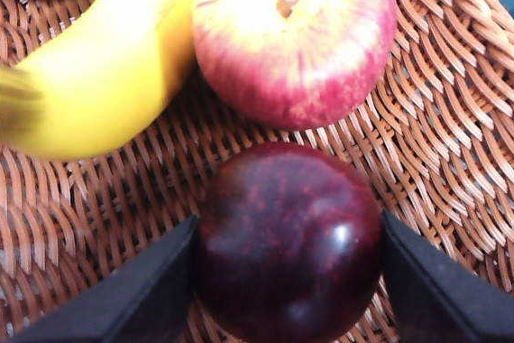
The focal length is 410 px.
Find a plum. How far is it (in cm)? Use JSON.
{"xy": [289, 239], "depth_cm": 9.6}
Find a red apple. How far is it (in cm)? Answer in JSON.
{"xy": [293, 18], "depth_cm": 12.4}
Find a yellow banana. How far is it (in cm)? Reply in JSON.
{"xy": [104, 73], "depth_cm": 11.9}
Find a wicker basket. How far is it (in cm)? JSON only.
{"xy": [465, 116], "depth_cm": 14.4}
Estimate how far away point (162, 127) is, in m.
0.176
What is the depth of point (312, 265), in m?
0.094
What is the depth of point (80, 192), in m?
0.164
